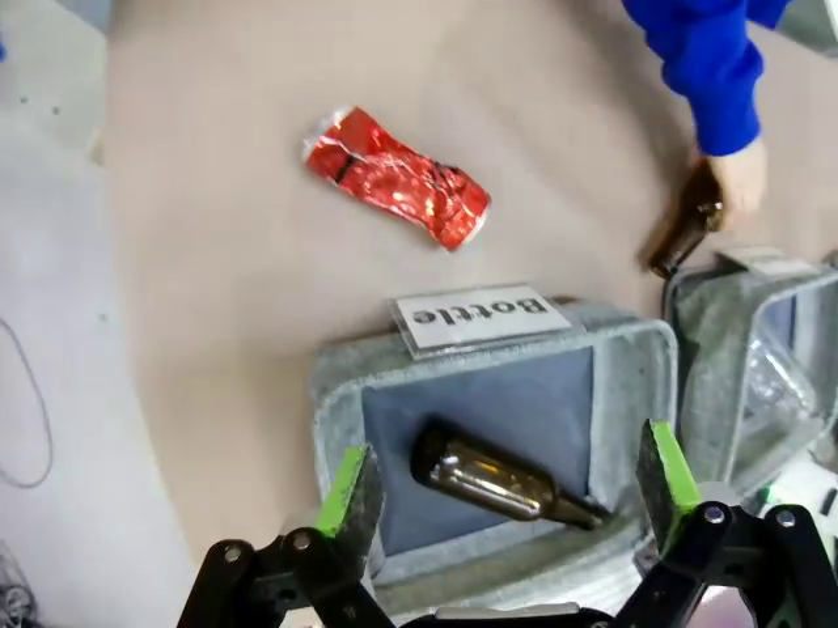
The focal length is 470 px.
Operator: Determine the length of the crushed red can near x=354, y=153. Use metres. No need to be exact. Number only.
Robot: 0.13
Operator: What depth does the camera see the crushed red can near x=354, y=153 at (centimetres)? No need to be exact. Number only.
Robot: 29
